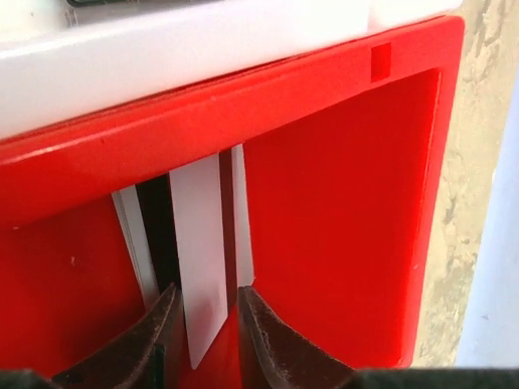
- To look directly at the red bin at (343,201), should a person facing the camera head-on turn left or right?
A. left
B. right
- A
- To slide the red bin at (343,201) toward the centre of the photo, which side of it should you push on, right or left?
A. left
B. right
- B
